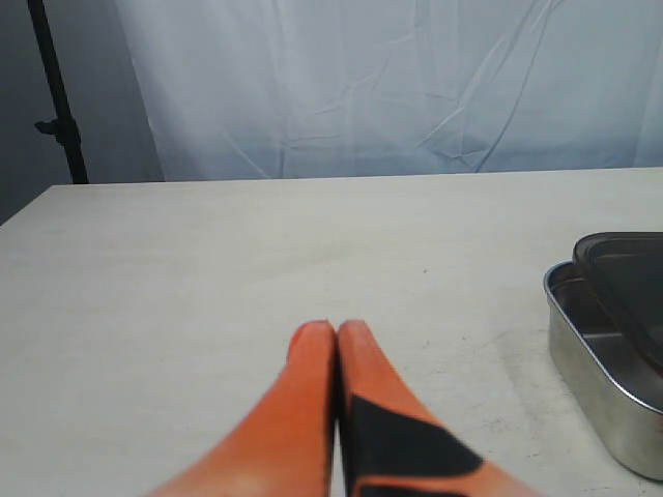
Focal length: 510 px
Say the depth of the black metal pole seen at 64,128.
734 mm
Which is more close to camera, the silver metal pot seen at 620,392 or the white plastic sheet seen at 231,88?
the silver metal pot
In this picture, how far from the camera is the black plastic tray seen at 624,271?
366 mm
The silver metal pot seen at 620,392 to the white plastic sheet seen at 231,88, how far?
610 mm
